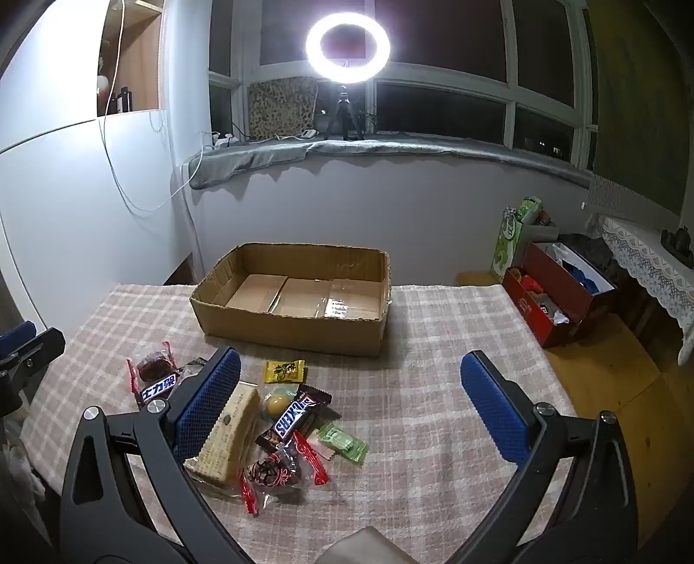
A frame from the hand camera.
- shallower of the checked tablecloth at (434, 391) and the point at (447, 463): the point at (447, 463)
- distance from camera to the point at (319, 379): 29 centimeters
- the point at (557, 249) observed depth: 70 centimeters
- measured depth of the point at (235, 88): 111 centimeters
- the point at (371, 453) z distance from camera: 21 centimeters
